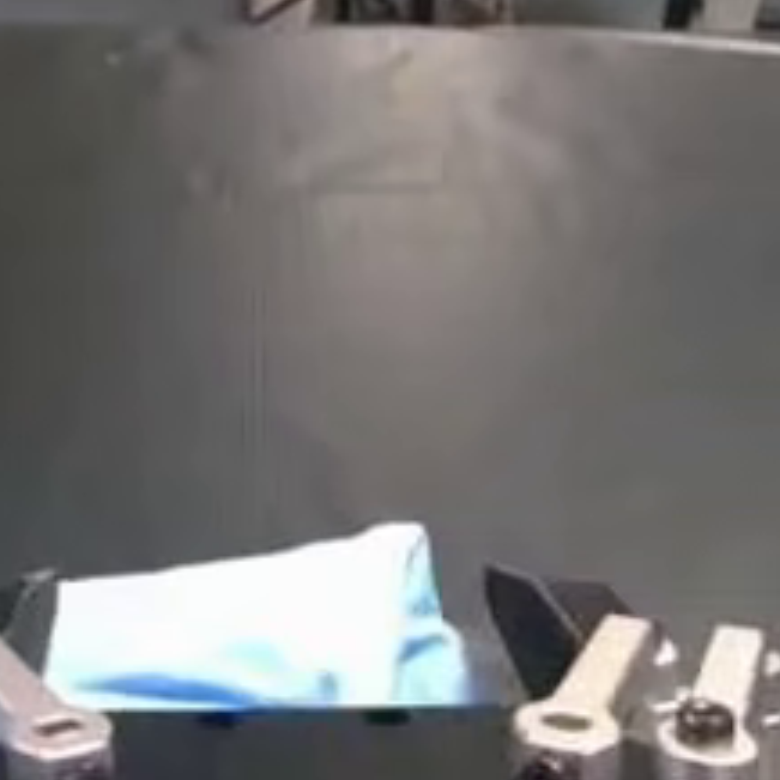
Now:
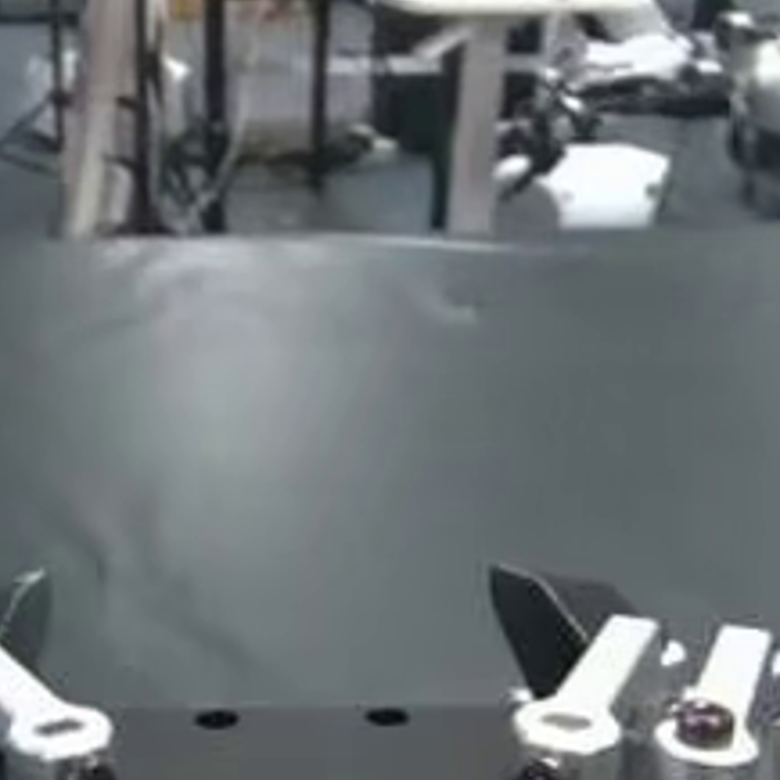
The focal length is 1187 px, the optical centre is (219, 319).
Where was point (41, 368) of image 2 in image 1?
[283, 222]
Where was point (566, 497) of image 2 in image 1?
out of view
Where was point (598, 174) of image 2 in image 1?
out of view
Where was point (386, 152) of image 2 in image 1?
out of view
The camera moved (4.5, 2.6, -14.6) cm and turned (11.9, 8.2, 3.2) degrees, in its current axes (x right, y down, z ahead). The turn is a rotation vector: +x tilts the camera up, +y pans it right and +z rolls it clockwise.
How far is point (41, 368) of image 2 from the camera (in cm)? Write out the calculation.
Match in image 1: (283, 222)
Lens distortion: small
Corrected for the turn = (283, 222) rotated by (-11.9, -8.2, -3.2) degrees = (114, 471)
Parallax in y = 471 - 368 = 103 px
Pixels from centre = 471 - 319 = 152 px
Depth = (focal length · move down - pixels from centre · move ahead) / parallax = (1187 · 2.6 - 152 · (-14.6)) / 103 = (3086.2 - (-2219.2)) / 103 = 5305.4 / 103 = 51.5 cm
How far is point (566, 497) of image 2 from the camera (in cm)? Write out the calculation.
Match in image 1: out of view, so can't triangulate
Depth ≈ 42.6 cm
